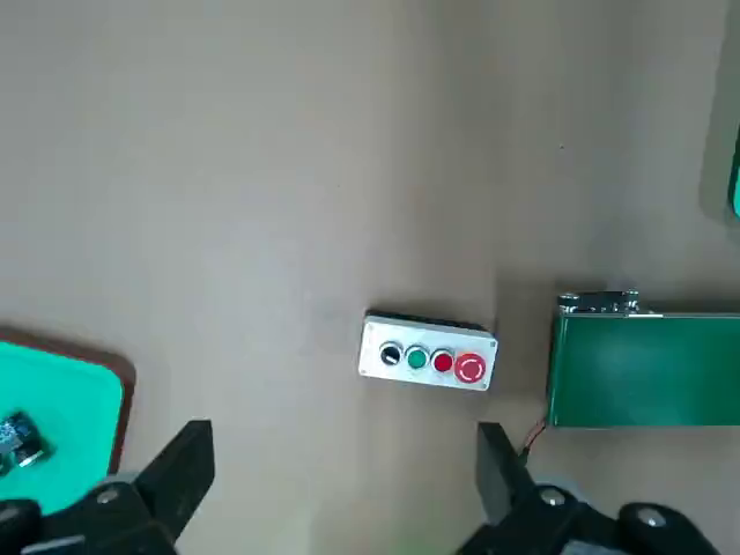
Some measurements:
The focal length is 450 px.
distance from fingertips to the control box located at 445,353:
41.9 cm
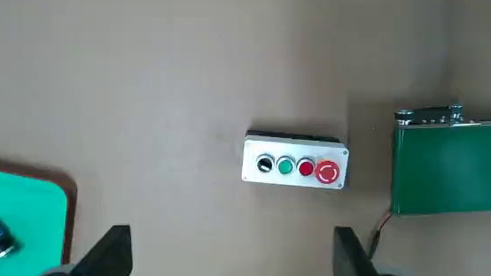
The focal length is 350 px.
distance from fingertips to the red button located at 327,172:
41.1 cm
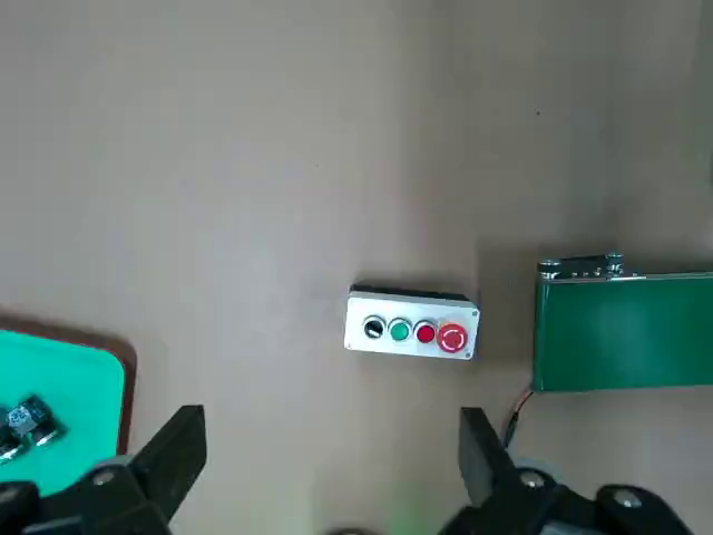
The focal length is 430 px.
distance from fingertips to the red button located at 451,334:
40.9 cm
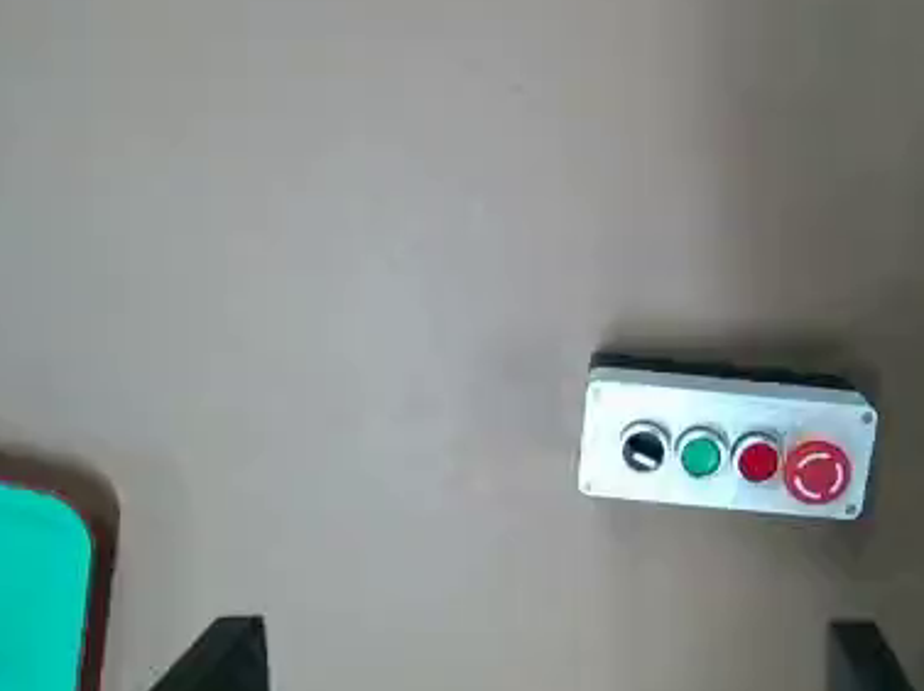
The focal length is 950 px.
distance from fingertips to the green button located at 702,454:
39.8 cm
